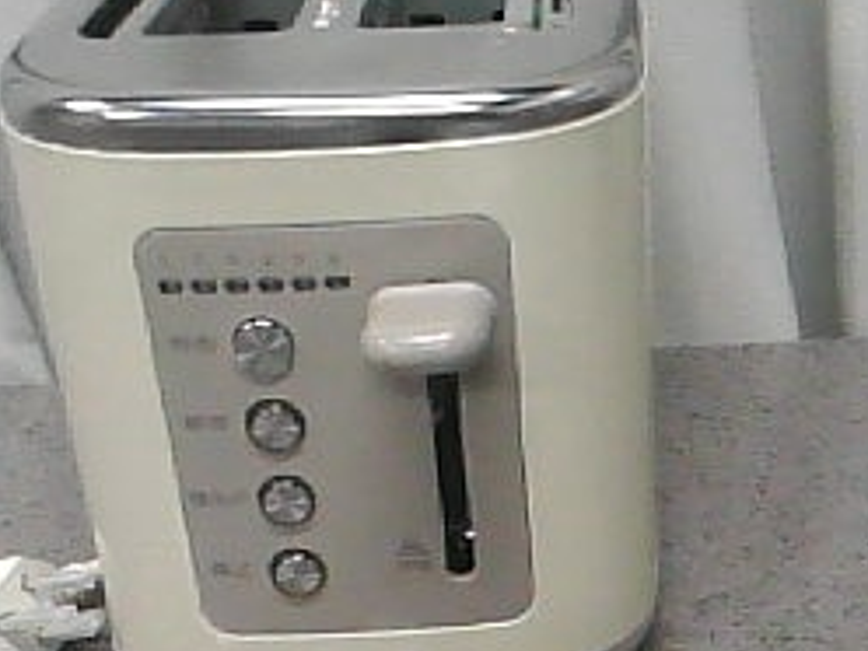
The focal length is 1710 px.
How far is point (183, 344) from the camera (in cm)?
39.5
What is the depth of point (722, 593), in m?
0.527
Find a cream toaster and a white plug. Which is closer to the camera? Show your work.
Cream toaster: at (327, 138), depth ≈ 37.3 cm
White plug: at (15, 610), depth ≈ 48.8 cm
Comparison: 37.3 < 48.8
Closer: cream toaster
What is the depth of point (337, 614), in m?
0.432
